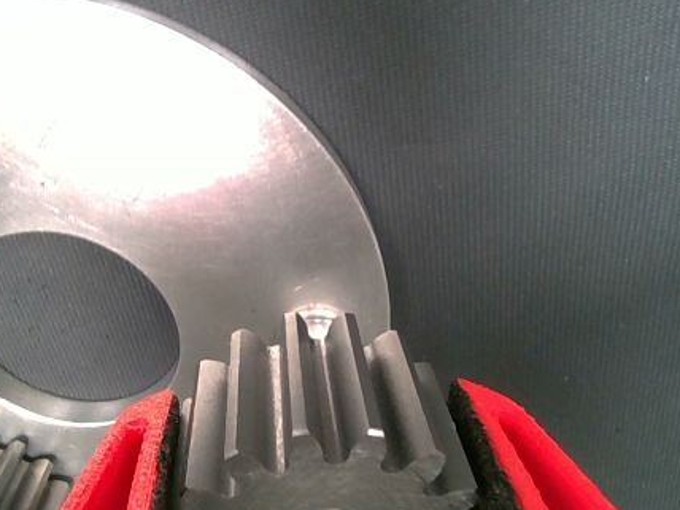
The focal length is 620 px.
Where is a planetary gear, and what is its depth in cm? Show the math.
Pixel: (326, 493)
Edge pixels: (178, 471), (471, 471)
Apparent size = 471 - 178 = 293 px
Physical size ~ 3.8 cm
Depth = focal length * physical size / apparent size = 620 * 3.8 / 293 = 8.0 cm
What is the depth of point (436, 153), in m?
0.114
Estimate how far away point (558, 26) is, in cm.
10.2
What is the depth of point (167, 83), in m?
0.104
